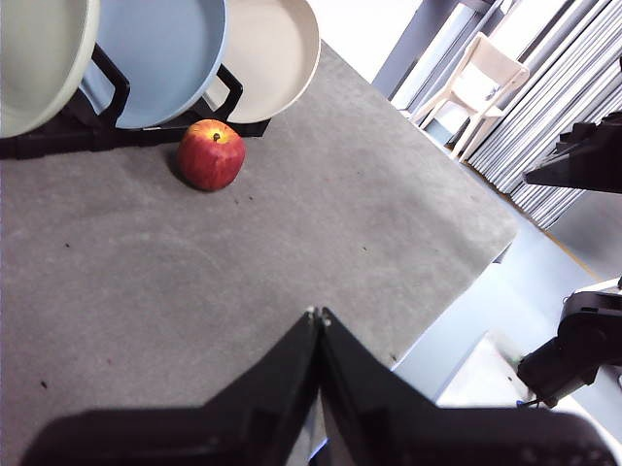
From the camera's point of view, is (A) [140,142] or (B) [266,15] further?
(B) [266,15]

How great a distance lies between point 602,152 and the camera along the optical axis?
0.382 meters

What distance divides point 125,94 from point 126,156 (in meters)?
0.063

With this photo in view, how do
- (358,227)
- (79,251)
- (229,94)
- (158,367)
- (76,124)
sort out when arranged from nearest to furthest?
(158,367) → (79,251) → (76,124) → (229,94) → (358,227)

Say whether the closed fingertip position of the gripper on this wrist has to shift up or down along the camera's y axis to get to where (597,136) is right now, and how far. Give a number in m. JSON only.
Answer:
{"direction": "up", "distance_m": 0.113}

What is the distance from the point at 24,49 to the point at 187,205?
19.0cm

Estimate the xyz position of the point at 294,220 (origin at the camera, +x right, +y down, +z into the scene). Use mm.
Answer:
(-29, -16, 539)

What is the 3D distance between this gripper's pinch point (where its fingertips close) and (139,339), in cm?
24.8

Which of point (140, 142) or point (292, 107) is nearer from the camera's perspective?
point (140, 142)

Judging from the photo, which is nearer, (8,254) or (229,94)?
(8,254)

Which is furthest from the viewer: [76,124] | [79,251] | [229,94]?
[229,94]

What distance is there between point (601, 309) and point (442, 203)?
35.7cm

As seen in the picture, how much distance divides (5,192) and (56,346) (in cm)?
14.7

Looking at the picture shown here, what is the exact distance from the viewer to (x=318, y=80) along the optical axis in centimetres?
88.5

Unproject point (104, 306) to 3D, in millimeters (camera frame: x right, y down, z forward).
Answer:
(-163, 56, 338)

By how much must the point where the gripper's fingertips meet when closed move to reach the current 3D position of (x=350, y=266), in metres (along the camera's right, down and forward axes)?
(0.039, 0.013, 0.402)

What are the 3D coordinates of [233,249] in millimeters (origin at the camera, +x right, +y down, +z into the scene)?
(-86, 16, 446)

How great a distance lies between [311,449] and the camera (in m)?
0.348

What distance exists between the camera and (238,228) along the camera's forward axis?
475 millimetres

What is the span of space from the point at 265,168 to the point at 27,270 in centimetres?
31.3

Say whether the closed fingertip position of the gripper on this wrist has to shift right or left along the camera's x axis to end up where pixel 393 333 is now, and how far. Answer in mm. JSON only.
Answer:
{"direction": "right", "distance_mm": 84}

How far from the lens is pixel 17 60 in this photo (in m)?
0.381

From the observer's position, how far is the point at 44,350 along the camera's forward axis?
298mm

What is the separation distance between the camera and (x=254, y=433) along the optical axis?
2.27 inches

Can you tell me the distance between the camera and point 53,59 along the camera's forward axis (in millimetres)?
363

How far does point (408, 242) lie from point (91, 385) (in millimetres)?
456

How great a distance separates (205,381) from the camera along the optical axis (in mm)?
339
